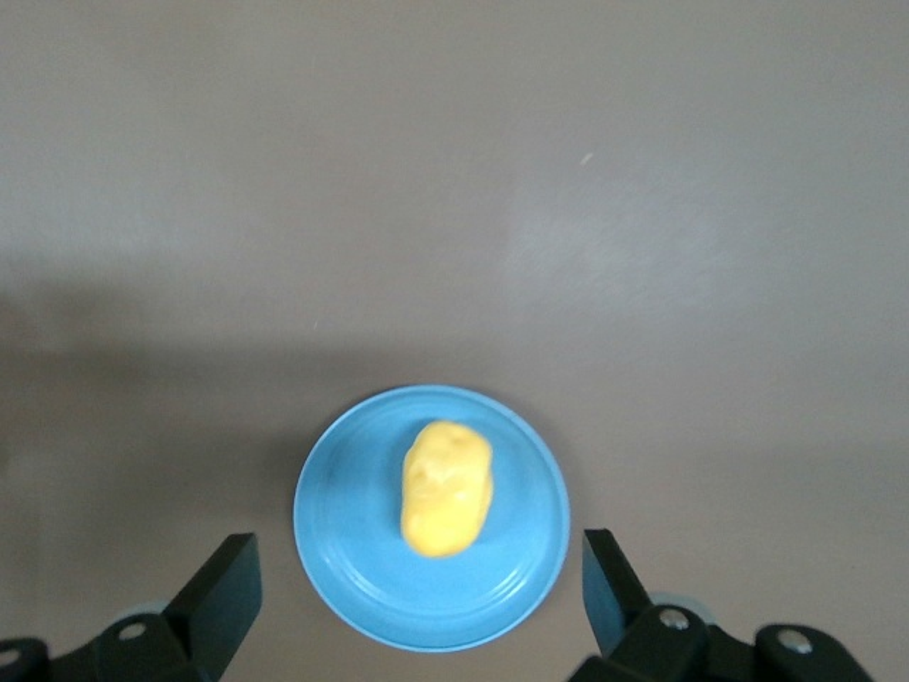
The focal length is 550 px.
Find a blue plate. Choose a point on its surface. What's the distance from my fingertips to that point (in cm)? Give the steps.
Where the fingertips would meet: at (421, 543), depth ≈ 16.4 cm
Blue plate: at (415, 603), depth ≈ 40.8 cm
Ahead = object depth - fingertip depth = 40.8 - 16.4 = 24.4 cm
Right of the fingertips ≈ -2.1 cm
Down from the fingertips ≈ 13.4 cm
Straight-line distance = √(ahead² + right² + down²) = √(24.4² + (-2.1)² + 13.4²) = 27.9 cm
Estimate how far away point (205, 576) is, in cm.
12.5
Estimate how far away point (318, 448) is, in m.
0.386
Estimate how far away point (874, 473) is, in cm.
39.1
